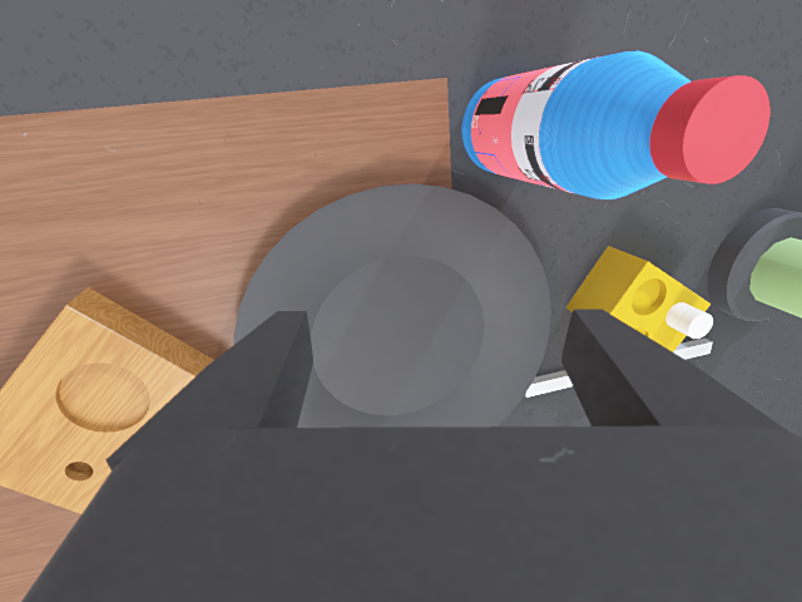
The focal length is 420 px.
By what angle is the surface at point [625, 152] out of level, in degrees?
65 degrees
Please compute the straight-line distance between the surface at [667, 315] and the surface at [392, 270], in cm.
19.5 cm
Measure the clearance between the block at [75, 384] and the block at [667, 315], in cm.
24.4 cm
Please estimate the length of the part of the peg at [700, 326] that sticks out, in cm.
1.9 cm
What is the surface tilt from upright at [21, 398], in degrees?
90 degrees
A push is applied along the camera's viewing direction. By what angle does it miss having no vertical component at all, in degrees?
64 degrees
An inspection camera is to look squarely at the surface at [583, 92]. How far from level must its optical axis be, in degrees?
25 degrees
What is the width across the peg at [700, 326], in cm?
1.8 cm
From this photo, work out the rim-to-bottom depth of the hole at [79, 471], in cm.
0.8 cm
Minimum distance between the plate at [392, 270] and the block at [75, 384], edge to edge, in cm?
0.6 cm
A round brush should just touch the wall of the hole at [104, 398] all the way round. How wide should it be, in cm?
4.6 cm
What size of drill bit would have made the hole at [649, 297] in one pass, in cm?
2.7 cm
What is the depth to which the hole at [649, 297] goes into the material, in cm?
0.6 cm
